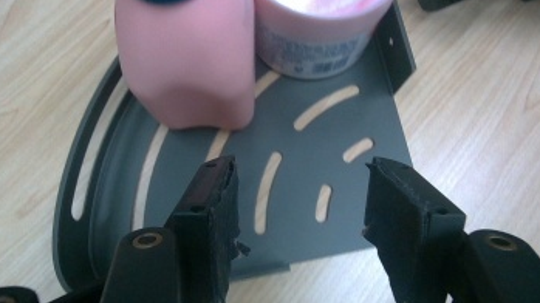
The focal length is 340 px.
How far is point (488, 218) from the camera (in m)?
0.227
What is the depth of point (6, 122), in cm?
23.1
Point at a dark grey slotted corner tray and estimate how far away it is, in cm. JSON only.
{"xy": [316, 142], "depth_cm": 23.4}
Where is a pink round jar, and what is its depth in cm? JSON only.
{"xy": [322, 27], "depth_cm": 18.1}
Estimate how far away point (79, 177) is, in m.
0.220
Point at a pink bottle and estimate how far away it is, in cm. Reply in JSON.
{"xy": [184, 57], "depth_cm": 14.6}
